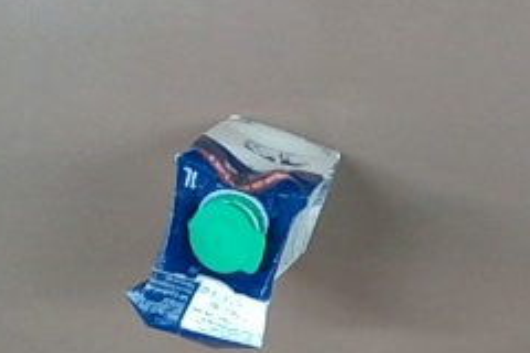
### the green cap at [230, 221], width
About 3 cm, judging by the image.

### What's the z-distance of the green cap at [230, 221] from the camera?
36 cm, roughly.

